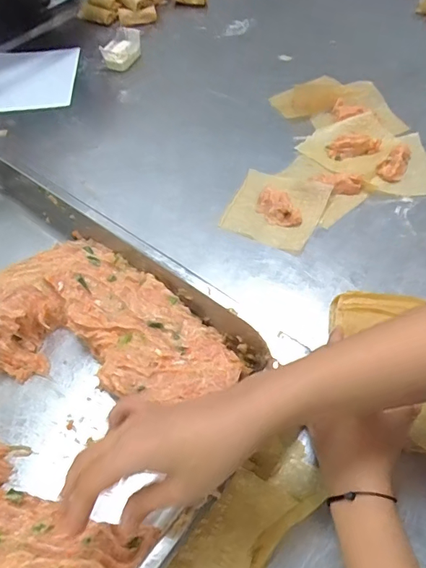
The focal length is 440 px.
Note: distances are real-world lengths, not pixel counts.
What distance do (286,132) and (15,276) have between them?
16.95 inches

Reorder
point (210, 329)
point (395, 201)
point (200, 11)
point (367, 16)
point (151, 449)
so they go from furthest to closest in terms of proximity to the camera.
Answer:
point (367, 16) > point (200, 11) > point (395, 201) > point (210, 329) > point (151, 449)

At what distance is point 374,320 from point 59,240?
37.8 cm

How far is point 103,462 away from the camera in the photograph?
275 mm

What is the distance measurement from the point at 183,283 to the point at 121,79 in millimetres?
485

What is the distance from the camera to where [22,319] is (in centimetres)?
44.7

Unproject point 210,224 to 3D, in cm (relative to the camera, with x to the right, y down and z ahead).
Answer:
(-0.3, -7.7, 57.0)

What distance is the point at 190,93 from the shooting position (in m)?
0.73

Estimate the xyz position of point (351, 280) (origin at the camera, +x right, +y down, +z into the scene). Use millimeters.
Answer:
(160, -4, 505)

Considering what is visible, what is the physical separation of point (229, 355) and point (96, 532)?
0.595ft

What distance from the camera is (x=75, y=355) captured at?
0.46 meters

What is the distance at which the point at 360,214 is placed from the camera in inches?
22.10

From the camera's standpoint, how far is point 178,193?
61.6cm

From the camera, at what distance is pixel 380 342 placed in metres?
0.30

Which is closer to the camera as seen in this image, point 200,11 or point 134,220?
point 134,220

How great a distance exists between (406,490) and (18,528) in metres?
0.32

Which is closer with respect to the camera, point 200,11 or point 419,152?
point 419,152

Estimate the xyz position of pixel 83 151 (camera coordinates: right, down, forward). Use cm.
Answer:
(-19.3, -19.7, 65.5)

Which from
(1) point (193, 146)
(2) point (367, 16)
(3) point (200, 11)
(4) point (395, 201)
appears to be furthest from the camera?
(2) point (367, 16)

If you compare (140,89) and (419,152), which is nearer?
(419,152)

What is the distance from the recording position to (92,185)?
618 millimetres

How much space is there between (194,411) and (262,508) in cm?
13.8

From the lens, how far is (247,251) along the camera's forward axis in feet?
1.77
